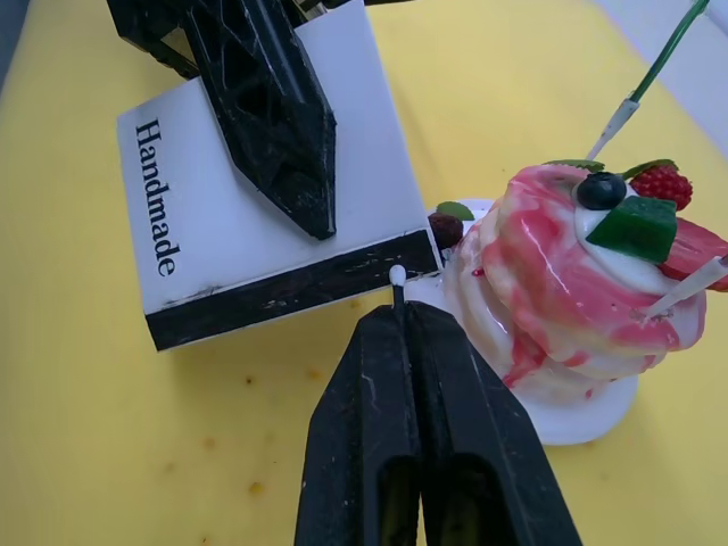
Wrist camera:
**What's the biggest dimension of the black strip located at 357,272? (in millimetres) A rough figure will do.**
close to 81 millimeters

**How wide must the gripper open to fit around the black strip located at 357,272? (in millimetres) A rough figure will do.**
11 millimeters wide.

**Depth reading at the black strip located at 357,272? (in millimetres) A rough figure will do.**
Roughly 113 millimeters from the viewpoint.

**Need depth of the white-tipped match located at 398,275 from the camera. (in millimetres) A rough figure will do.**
The camera is 107 millimeters from the white-tipped match located at 398,275.

